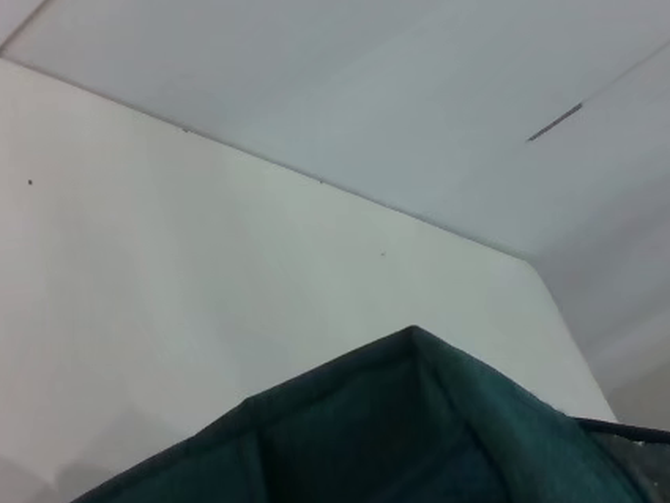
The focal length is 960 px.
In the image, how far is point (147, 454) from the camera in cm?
36.5

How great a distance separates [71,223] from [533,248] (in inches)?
22.44

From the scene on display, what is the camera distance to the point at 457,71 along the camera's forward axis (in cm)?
57.9

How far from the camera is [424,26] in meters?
0.527

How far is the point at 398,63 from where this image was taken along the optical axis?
0.548 metres

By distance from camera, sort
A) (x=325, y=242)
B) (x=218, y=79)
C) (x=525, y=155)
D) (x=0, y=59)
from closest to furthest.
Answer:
1. (x=0, y=59)
2. (x=218, y=79)
3. (x=325, y=242)
4. (x=525, y=155)

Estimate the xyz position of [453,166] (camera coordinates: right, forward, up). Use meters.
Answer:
(0.083, 0.682, 0.060)

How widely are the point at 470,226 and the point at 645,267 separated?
37.4 centimetres

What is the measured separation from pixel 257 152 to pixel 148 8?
0.491 feet

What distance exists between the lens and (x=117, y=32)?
441 millimetres

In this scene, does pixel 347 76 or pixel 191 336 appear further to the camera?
pixel 347 76

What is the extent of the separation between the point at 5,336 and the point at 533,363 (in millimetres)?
528

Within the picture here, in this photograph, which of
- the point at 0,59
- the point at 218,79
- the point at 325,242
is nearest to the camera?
the point at 0,59

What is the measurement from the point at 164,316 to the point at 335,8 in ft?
0.587

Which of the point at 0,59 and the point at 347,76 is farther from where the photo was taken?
the point at 347,76

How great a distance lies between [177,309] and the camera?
0.432 metres

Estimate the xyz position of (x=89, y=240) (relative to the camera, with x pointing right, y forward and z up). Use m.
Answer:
(-0.104, 0.408, 0.005)

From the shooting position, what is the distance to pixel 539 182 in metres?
0.764

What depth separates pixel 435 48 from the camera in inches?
21.62

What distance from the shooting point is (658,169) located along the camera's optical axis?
83.6 centimetres

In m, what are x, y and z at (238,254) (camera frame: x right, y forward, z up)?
(-0.050, 0.500, -0.002)

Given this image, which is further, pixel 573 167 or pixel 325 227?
pixel 573 167

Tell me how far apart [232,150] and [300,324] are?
11.3 centimetres
